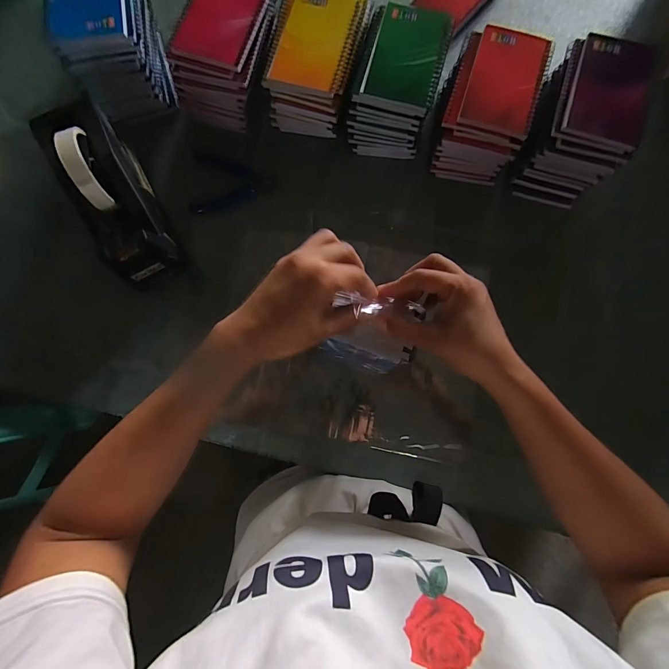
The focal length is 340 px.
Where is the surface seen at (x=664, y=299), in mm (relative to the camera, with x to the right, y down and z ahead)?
(440, -47, 450)

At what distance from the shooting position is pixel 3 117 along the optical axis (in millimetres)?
506

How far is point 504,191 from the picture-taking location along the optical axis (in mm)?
456

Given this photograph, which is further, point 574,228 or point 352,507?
point 574,228

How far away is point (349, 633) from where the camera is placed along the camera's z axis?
18.9 centimetres

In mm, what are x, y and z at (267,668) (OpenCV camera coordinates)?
(-34, 166, 168)

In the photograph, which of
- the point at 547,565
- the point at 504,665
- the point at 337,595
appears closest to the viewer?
the point at 504,665

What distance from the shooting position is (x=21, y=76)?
0.52 meters

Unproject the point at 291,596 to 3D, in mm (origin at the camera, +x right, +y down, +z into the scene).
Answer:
(-25, 153, 196)

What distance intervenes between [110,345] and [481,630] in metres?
0.46

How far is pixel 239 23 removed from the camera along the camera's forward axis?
15.50 inches

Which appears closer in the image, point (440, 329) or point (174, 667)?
point (174, 667)

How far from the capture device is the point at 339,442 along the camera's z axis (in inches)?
16.18

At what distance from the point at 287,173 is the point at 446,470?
0.44 metres

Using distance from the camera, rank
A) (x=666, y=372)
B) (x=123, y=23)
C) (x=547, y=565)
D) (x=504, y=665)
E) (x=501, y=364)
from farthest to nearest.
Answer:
1. (x=666, y=372)
2. (x=123, y=23)
3. (x=547, y=565)
4. (x=501, y=364)
5. (x=504, y=665)

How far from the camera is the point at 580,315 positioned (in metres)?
0.44

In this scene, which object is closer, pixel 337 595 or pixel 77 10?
pixel 337 595

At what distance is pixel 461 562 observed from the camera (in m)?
0.22

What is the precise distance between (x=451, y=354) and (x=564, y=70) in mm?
402

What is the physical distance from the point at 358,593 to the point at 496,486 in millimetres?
260

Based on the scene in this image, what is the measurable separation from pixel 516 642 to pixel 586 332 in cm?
38.5

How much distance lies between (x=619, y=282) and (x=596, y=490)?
1.061 ft

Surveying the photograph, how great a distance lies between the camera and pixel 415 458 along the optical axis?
16.04 inches
